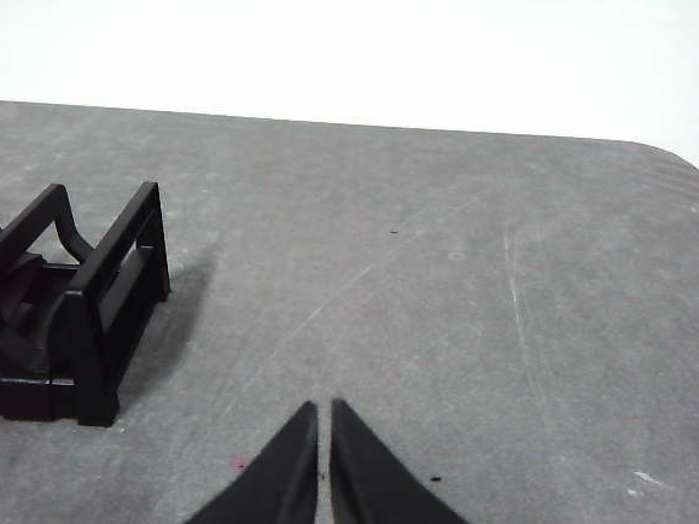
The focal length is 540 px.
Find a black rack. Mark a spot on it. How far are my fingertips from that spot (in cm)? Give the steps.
Where the fingertips would meet: at (326, 418), depth ≈ 12.3 cm
Black rack: at (31, 337), depth ≈ 28.4 cm
Forward = object depth − fingertip depth = 28.4 − 12.3 = 16.1 cm
Right of the fingertips ≈ -15.1 cm
Down from the fingertips ≈ -0.4 cm
Total distance = √(forward² + right² + down²) = √(16.1² + (-15.1)² + (-0.4)²) = 22.1 cm
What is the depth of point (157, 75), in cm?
67.0
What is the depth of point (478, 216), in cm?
49.0
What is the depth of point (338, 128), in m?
0.68
